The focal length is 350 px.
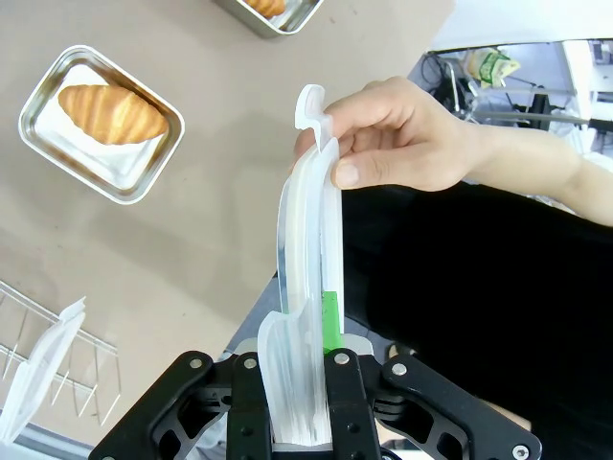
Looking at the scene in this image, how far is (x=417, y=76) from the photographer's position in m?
1.80

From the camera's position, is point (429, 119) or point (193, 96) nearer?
point (429, 119)

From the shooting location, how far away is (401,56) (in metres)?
0.60

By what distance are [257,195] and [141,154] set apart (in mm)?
180

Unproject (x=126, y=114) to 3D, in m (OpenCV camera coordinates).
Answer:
(-0.204, -0.139, 0.342)

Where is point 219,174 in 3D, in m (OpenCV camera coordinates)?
(-0.121, -0.087, 0.471)

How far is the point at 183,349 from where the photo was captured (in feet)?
1.64

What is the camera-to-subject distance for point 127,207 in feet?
1.35

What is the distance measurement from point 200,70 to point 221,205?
192 millimetres

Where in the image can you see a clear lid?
[306,288]

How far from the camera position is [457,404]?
7.9cm

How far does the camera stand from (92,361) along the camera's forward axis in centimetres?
41.9

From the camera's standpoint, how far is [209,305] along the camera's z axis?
0.51 meters

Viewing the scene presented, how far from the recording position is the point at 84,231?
1.262 feet

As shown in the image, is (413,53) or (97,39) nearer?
(97,39)

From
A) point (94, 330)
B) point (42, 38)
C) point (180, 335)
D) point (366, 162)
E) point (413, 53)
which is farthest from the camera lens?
point (413, 53)

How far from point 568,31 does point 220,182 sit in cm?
159.7
